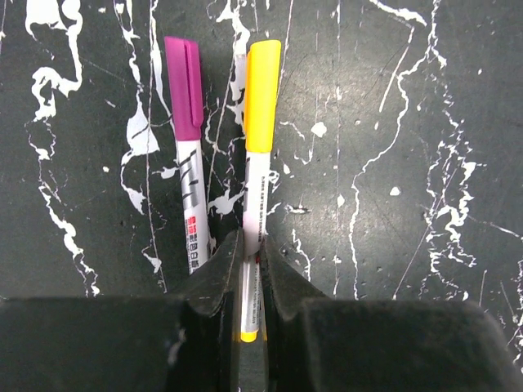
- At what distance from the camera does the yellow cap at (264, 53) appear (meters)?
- Approximately 0.116 meters.
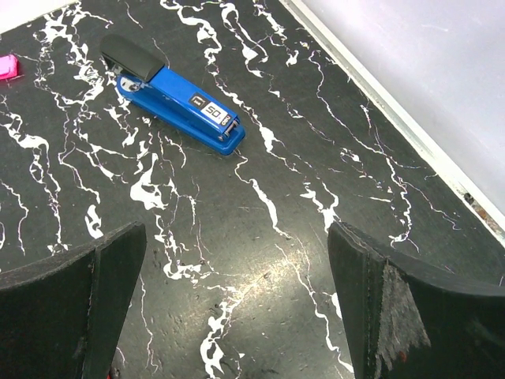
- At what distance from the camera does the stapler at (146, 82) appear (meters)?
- Approximately 0.273 meters.
